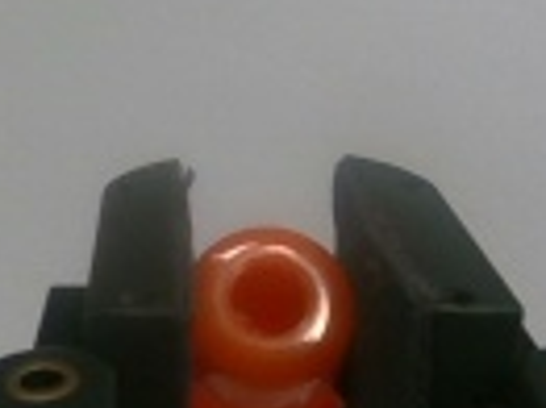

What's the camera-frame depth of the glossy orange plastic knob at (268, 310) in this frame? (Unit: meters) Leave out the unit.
0.093

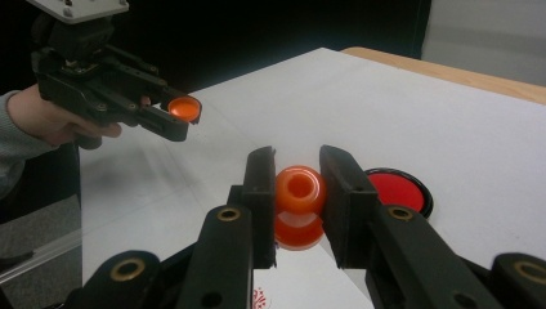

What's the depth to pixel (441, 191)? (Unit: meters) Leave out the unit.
0.245

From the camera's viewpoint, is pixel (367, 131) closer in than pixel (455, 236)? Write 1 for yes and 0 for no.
0

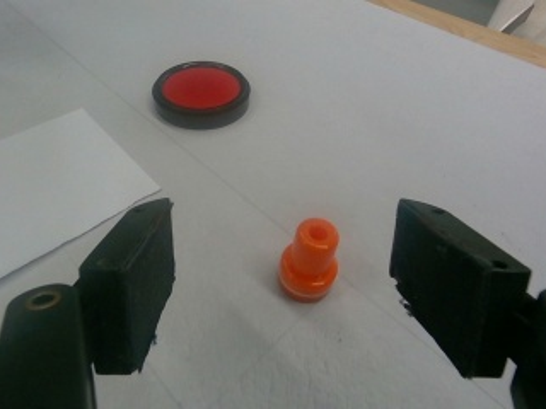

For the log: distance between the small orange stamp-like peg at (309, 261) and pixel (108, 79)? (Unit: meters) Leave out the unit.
0.227

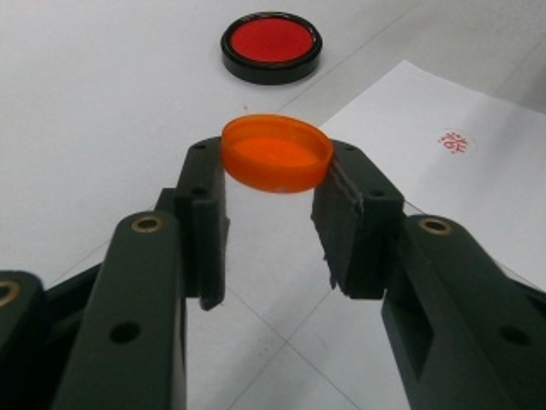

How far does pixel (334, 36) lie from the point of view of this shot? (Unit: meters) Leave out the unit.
0.279

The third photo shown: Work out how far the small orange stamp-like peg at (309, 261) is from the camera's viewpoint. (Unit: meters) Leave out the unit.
0.156

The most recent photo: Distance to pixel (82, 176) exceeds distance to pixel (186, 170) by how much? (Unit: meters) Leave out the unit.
0.107

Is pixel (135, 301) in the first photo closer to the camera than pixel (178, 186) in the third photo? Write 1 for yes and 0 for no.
1

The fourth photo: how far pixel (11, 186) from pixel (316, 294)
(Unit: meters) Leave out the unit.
0.168

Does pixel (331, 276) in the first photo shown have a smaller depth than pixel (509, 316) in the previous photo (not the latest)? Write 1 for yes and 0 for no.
0

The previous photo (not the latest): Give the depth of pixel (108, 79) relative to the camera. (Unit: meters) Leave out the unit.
0.282

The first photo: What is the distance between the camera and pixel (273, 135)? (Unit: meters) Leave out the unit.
0.235

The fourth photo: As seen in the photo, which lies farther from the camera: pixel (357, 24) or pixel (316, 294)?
pixel (357, 24)

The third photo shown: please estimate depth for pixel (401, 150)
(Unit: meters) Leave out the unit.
0.250

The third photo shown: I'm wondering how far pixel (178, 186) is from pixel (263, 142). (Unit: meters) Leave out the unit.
0.066

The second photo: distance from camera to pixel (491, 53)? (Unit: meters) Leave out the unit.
1.320

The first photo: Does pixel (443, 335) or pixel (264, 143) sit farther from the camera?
pixel (264, 143)

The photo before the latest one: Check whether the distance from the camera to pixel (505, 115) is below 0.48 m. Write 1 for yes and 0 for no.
1

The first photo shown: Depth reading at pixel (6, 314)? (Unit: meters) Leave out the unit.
0.200

